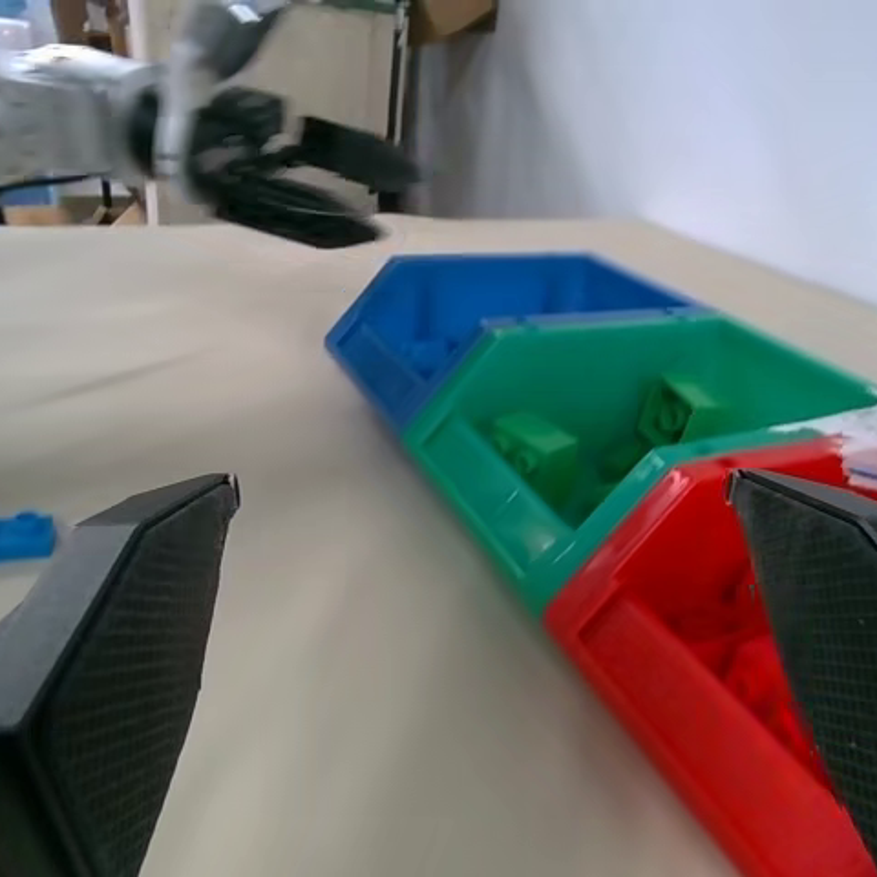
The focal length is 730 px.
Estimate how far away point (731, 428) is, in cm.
35.6
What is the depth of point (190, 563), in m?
0.085
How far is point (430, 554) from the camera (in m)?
0.297
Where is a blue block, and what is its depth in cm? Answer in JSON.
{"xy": [4, 534], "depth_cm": 27.0}
